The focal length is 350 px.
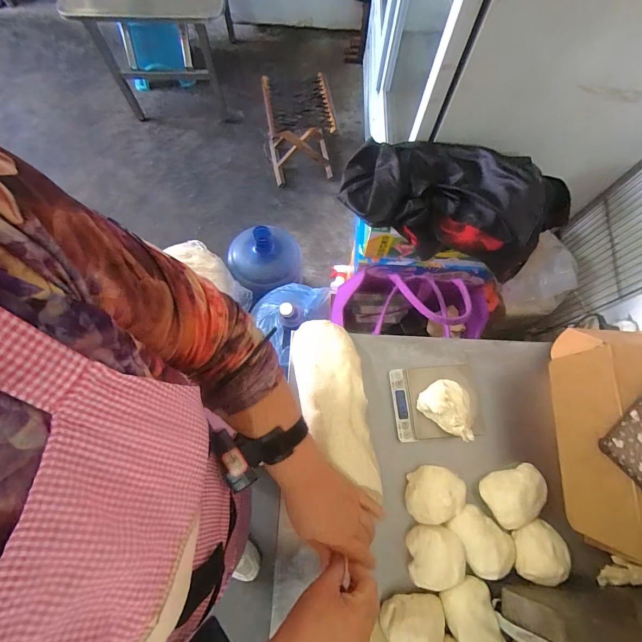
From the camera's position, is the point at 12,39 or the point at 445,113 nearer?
the point at 445,113

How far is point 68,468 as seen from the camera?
0.188m

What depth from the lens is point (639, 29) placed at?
1.846 ft

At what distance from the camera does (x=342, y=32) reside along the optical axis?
1787mm

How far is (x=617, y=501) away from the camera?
1.339 ft

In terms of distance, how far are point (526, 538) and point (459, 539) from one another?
0.088 metres

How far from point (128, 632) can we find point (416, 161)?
794 mm

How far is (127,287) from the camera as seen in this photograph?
0.781 feet

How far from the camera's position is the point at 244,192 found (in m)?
1.565

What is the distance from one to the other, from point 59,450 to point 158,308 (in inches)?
4.37

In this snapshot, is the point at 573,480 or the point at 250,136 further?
the point at 250,136

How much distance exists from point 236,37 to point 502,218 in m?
1.861

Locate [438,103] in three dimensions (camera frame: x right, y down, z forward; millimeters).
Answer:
(241, -446, 716)

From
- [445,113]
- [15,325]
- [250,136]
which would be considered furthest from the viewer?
[250,136]

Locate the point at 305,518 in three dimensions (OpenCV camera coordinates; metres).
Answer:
(-0.017, 0.223, 0.395)

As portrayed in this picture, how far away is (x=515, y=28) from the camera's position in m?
0.579

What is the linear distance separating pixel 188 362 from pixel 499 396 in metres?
0.470

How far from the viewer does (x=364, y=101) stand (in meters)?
1.873

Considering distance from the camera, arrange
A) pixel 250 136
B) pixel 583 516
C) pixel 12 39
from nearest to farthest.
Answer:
1. pixel 583 516
2. pixel 250 136
3. pixel 12 39

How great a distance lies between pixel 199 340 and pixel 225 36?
212.9 centimetres

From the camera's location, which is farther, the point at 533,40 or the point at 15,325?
the point at 533,40

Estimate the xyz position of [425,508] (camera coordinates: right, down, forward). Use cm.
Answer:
(13.6, 24.2, 45.1)

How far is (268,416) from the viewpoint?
0.383m
